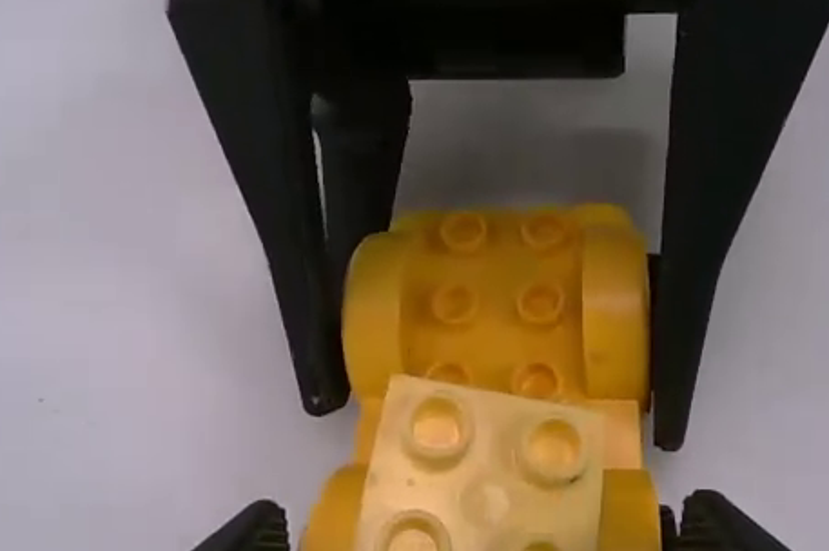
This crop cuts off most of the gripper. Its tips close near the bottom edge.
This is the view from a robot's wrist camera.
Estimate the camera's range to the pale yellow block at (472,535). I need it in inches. 3.5
